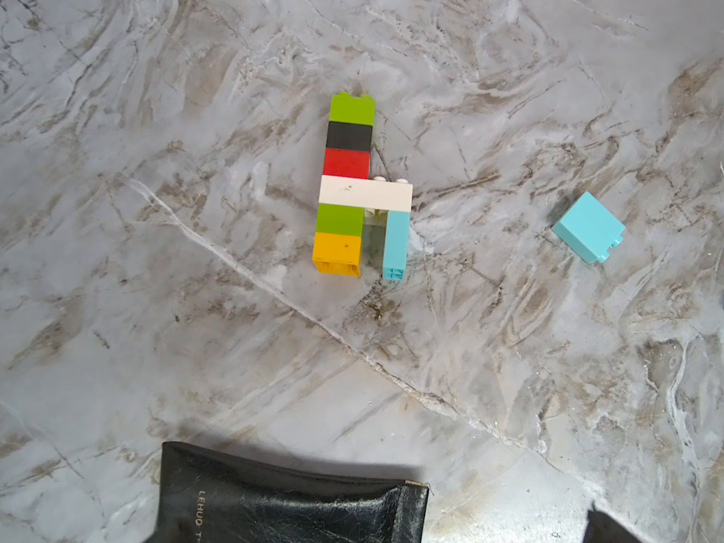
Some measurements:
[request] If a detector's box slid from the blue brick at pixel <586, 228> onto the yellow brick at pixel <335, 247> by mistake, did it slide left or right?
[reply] Left.
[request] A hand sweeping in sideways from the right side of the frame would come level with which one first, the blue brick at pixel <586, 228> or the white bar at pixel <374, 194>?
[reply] The blue brick.
